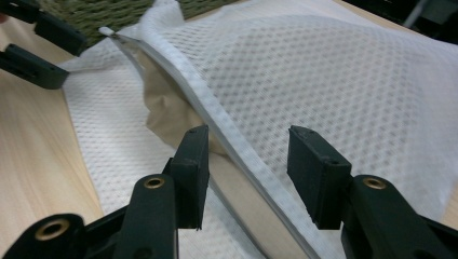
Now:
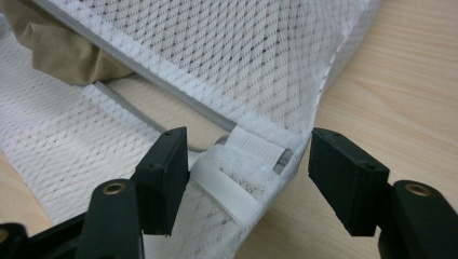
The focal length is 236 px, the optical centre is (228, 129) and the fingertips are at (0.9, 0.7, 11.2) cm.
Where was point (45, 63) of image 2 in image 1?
[161, 129]
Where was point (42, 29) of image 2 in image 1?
[172, 105]
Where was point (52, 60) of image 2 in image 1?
[167, 130]
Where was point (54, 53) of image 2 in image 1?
[172, 125]
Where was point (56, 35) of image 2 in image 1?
[180, 111]
